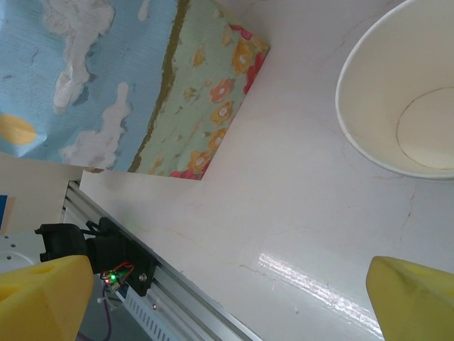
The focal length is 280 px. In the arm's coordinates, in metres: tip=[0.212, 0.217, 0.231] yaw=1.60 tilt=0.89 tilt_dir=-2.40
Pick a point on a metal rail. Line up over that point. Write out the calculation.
Metal rail: pixel (179, 299)
Spot straight below the gripper: (374, 236)
Error right in the image ≈ -0.277 m
Error up in the image ≈ -0.108 m
Image right, in the arm's axes = (cos(yaw), sin(yaw)) = (cos(1.60), sin(1.60)) = (-0.029, 1.000)
Image up, in the arm's axes = (-sin(yaw), cos(yaw)) = (-1.000, -0.029)
Move = error right · image right + error up · image up = -0.277 · (-0.029, 1.000) + (-0.108) · (-1.000, -0.029) = (0.116, -0.274) m
Goal = tip + move = (0.212, 0.217) + (0.116, -0.274) = (0.328, -0.057) m
Distance to move = √(0.116² + (-0.274)²) = 0.298 m
Lined up before moving (within 0.02 m)? 0.298 ≥ 0.02, so no
